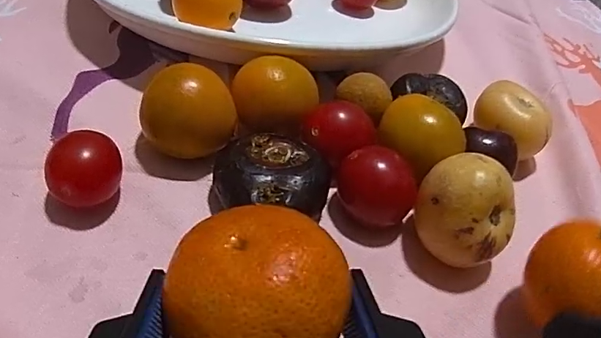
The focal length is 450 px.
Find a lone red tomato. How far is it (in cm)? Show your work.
Pixel: (83, 169)
Edge pixels: (83, 129), (83, 211)
Apparent size = 211 - 129 = 82 px
Real size ~ 2.9 cm
Depth = focal length * real size / apparent size = 450 * 2.9 / 82 = 15.9 cm
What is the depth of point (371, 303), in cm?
10.0
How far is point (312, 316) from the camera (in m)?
0.094
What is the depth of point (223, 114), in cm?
17.2
